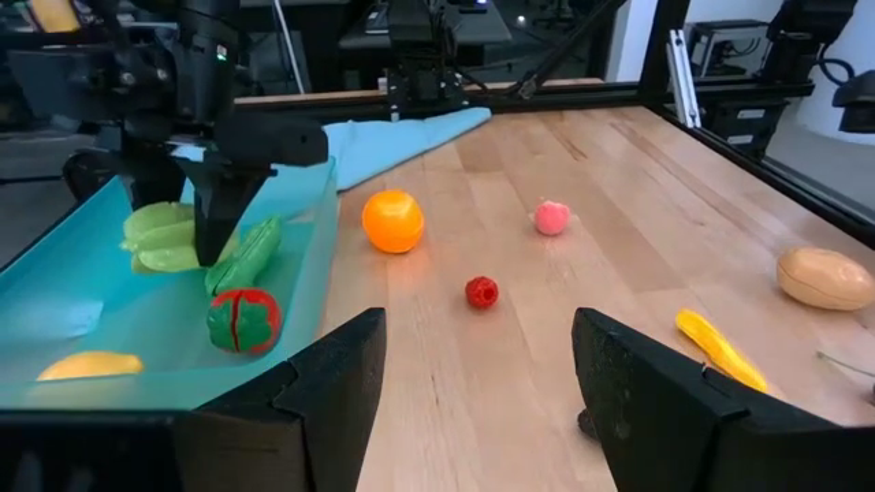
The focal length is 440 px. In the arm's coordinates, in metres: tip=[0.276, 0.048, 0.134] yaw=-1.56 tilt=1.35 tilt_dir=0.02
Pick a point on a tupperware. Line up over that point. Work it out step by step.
Tupperware: pixel (82, 321)
Where the gripper would land: below the image
Error right in the image: about -0.280 m
Error up in the image: about 0.161 m
Image right, in the arm's axes = (cos(yaw), sin(yaw)) = (cos(-1.56), sin(-1.56)) = (0.011, -1.000)
Image up, in the arm's axes = (-sin(yaw), cos(yaw)) = (1.000, 0.011)
Move = error right * image right + error up * image up = -0.280 * (0.011, -1.000) + 0.161 * (1.000, 0.011) = (0.158, 0.282) m
New position = tip + move = (0.276, 0.048) + (0.158, 0.282) = (0.434, 0.330) m
Distance to move = sqrt(0.158^2 + 0.282^2) = 0.323 m
Lined up before the move (within 0.02 m)? 0.323 >= 0.02, so no
